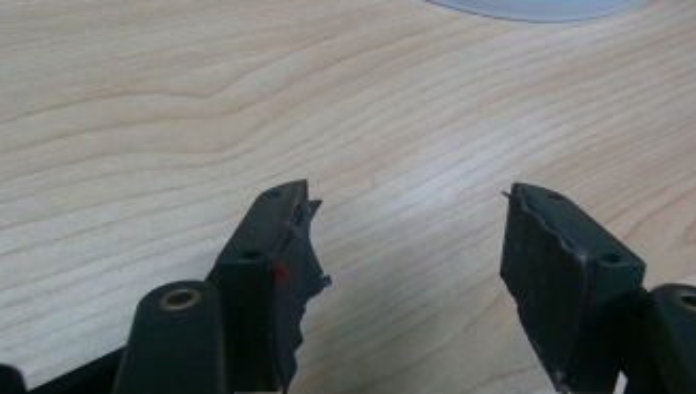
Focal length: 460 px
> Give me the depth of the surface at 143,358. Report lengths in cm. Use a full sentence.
Relative to the camera, the surface at 143,358 sits at a depth of 5.9 cm.
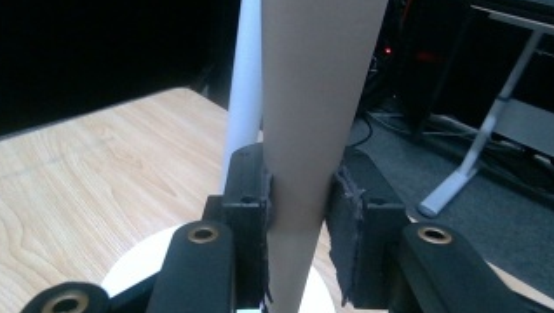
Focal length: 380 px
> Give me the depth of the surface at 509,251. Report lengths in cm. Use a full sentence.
Relative to the camera, the surface at 509,251 sits at a depth of 125.6 cm.
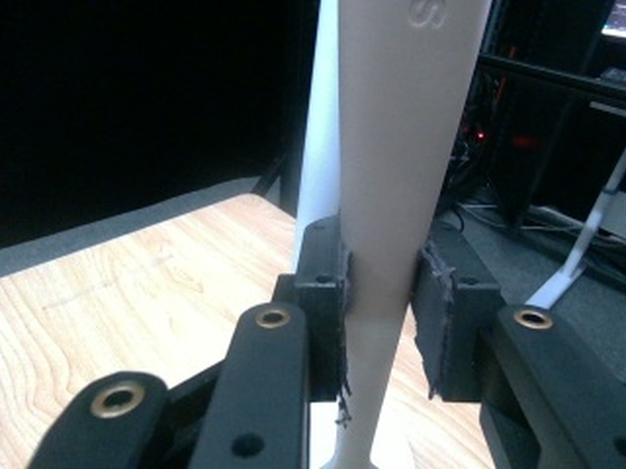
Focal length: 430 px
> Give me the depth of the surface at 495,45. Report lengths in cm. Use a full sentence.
Relative to the camera, the surface at 495,45 sits at a depth of 152.0 cm.
